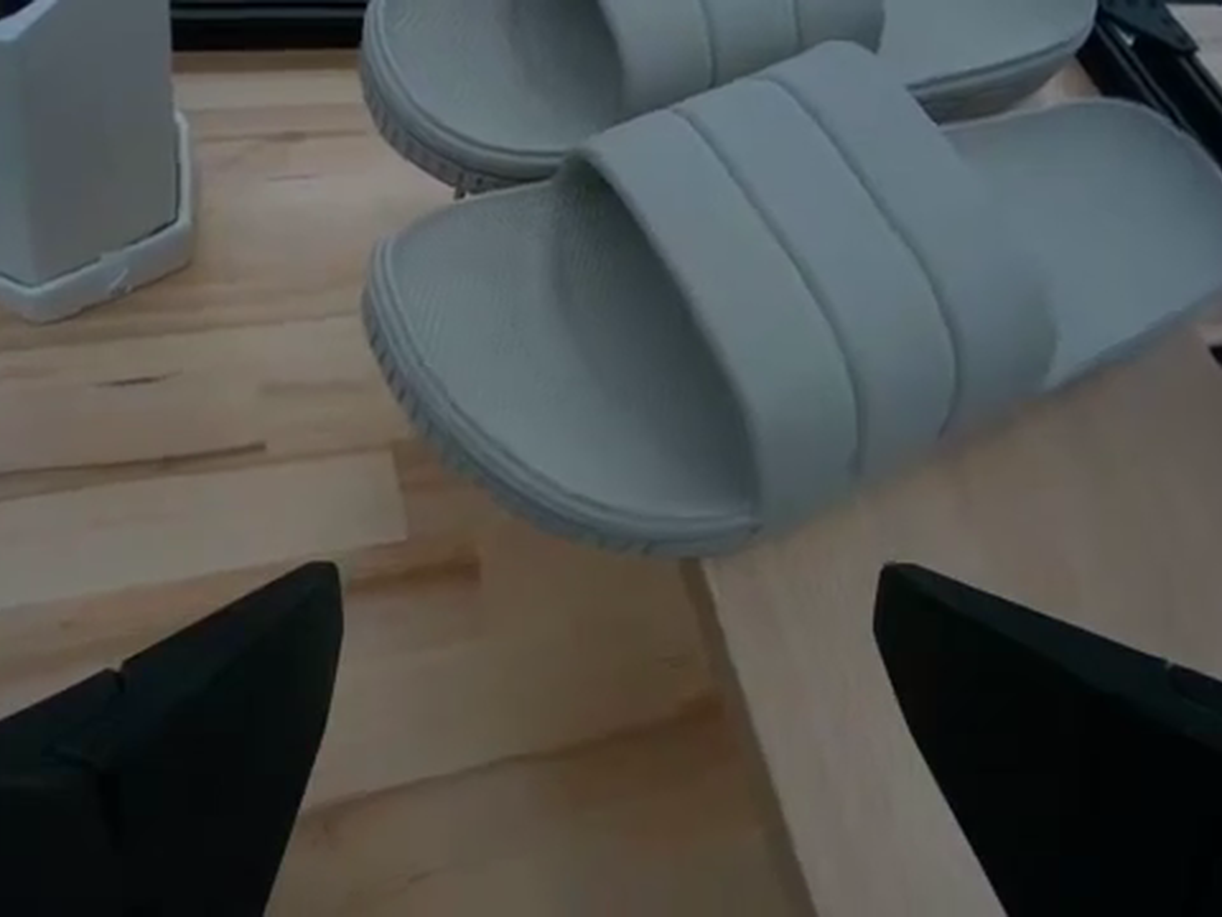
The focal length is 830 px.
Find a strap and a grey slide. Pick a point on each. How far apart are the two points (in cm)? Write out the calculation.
Strap: pixel (691, 42), depth ≈ 20.9 cm
Grey slide: pixel (691, 329), depth ≈ 18.7 cm
Gap in the image plane ≈ 7.7 cm
Depth gap = 20.9 − 18.7 = 2.2 cm
Straight-line distance = √(gap in the image plane² + depth gap²) = √(7.7² + 2.2²) = 8.0 cm
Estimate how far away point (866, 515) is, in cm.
21.6
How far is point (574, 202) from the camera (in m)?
0.20
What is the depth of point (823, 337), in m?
0.17
